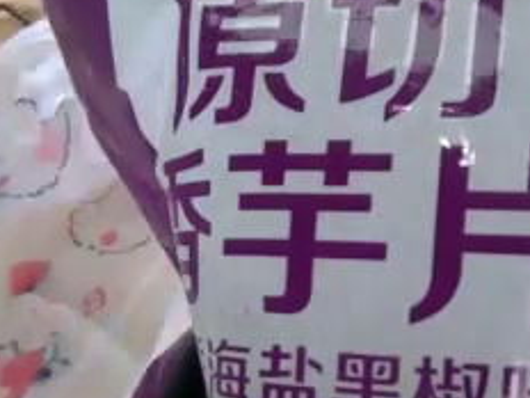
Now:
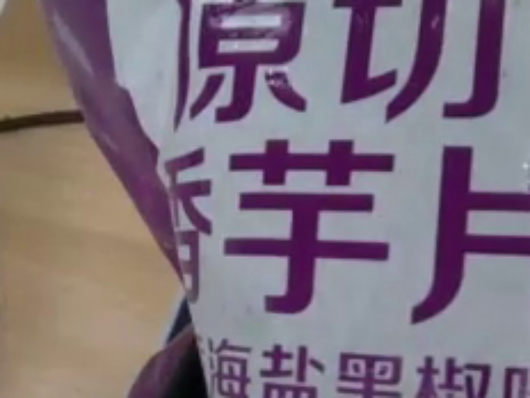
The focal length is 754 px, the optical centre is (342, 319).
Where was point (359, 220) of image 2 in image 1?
moved
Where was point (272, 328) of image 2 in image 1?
moved
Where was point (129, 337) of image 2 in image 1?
hidden
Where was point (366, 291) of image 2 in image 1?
moved
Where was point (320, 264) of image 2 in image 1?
moved
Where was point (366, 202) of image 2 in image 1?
moved
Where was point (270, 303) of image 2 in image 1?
moved
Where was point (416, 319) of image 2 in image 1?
moved
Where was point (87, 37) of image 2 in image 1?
on the gripper
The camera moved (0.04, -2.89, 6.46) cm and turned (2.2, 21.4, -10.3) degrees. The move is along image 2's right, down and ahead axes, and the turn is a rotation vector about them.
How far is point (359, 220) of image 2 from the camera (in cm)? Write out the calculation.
Match in image 1: it moved, so can't triangulate
Depth ≈ 6.8 cm
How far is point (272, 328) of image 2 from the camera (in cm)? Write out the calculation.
Match in image 1: it moved, so can't triangulate
Depth ≈ 7.2 cm
